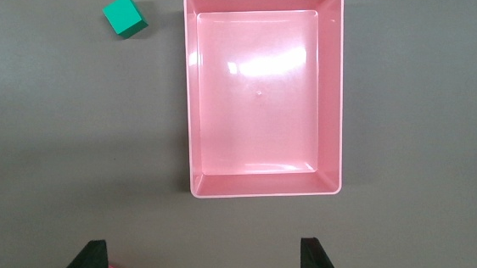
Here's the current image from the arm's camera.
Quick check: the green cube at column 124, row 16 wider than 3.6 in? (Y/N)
N.

